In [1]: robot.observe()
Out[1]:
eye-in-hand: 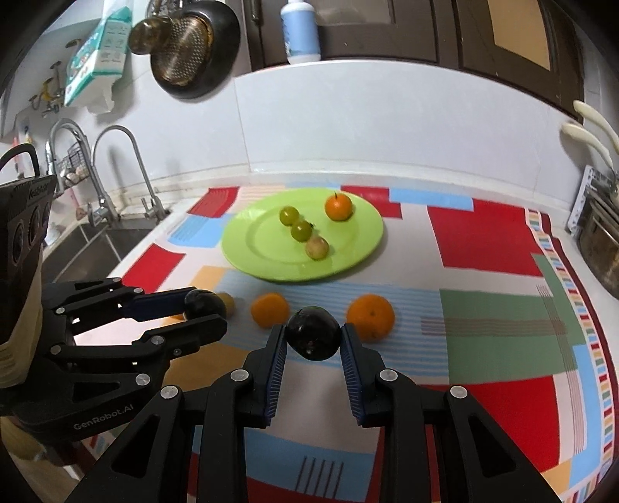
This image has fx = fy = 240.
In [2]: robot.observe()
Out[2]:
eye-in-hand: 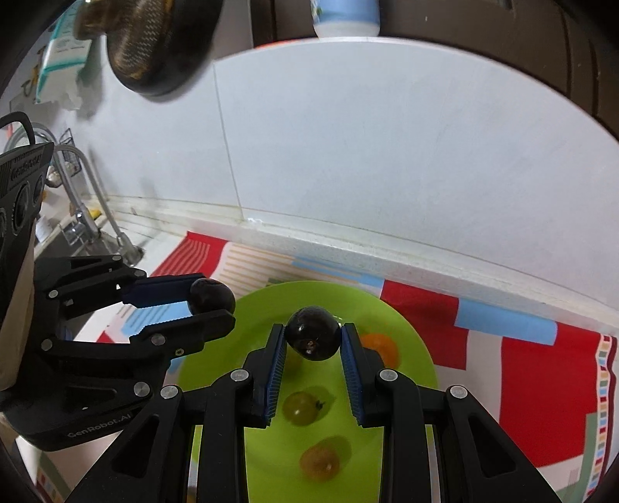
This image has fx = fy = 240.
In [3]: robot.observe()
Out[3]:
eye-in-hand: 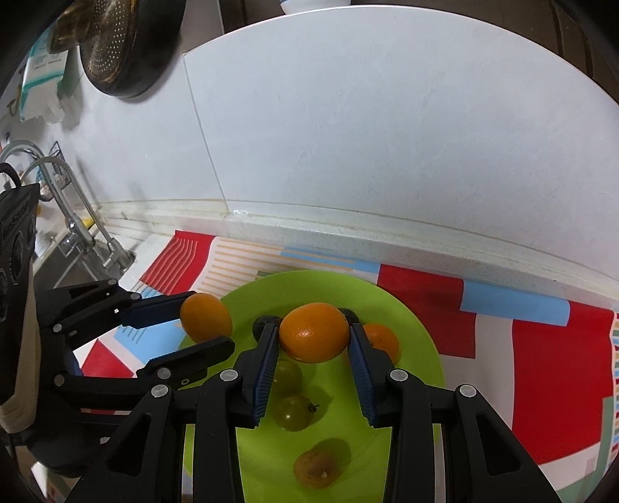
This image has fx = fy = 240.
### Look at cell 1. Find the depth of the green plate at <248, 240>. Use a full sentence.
Relative to the camera, the green plate at <248, 240> sits at a depth of 31.5 cm.

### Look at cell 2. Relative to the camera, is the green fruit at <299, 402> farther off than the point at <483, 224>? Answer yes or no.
No.

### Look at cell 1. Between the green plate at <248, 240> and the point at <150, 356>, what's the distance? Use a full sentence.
The Euclidean distance from the green plate at <248, 240> to the point at <150, 356> measures 24.2 cm.

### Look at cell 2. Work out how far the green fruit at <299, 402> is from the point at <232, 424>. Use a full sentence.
In the real scene, the green fruit at <299, 402> and the point at <232, 424> are separated by 11.2 cm, point to point.

